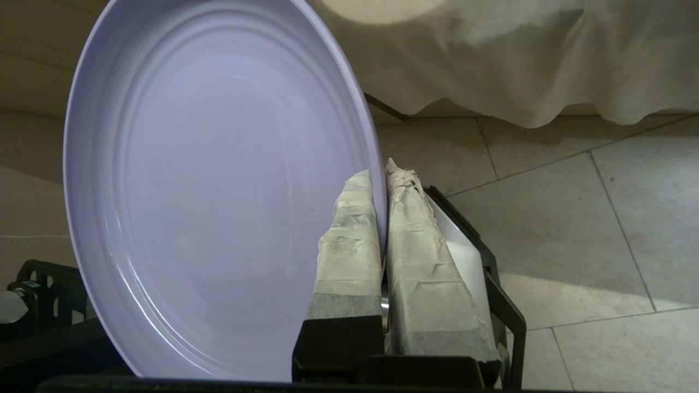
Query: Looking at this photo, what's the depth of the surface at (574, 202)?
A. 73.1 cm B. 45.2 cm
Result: A
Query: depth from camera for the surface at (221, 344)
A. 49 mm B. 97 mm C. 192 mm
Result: C
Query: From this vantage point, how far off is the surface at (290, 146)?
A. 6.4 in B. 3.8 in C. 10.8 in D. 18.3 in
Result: A
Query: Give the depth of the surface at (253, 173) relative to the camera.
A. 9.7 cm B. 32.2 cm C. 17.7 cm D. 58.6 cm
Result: C
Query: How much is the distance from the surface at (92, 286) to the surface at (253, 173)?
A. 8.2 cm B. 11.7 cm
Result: B
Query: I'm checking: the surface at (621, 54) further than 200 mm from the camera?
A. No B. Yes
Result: B
